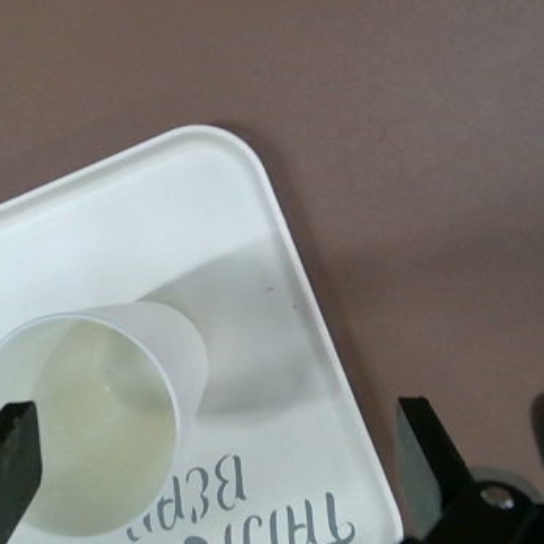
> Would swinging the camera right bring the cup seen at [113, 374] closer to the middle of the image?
No
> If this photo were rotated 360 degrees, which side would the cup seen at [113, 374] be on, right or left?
Left
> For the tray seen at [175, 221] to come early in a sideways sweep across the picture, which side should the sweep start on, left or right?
Left
